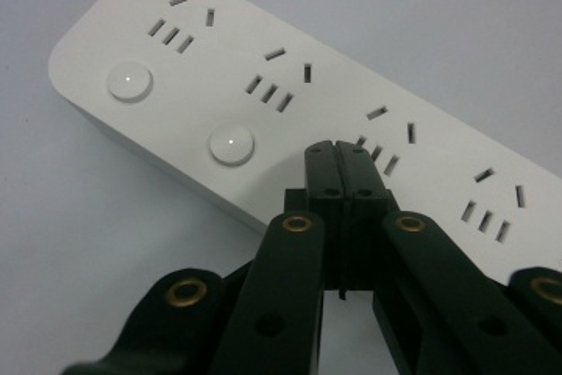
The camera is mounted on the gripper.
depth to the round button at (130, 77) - 11 centimetres
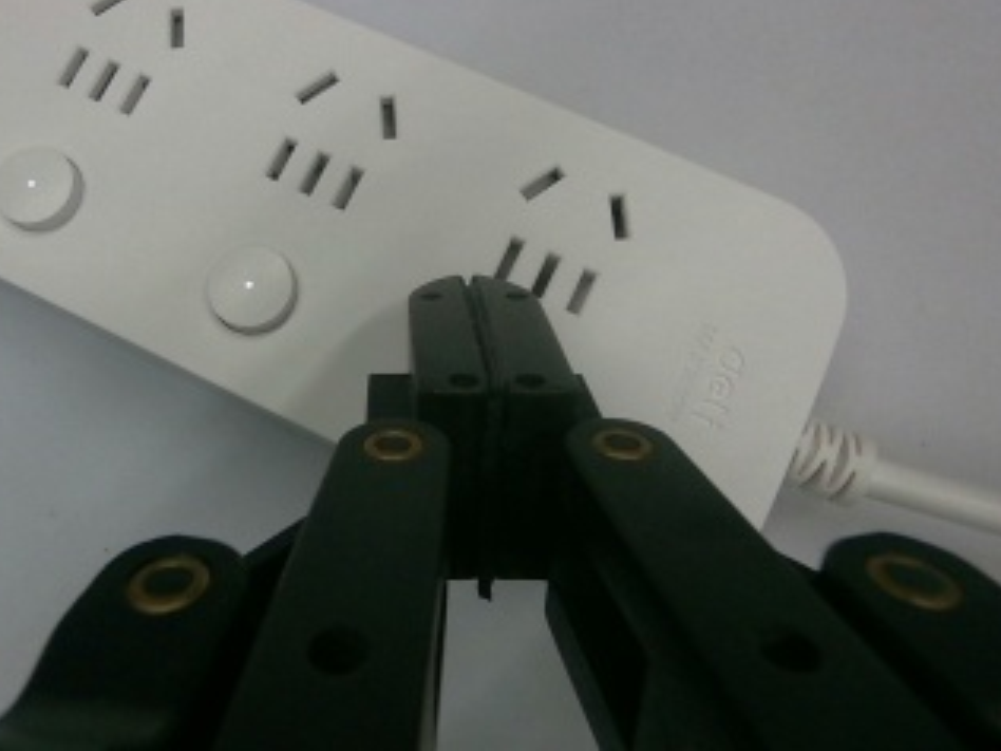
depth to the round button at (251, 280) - 11 centimetres
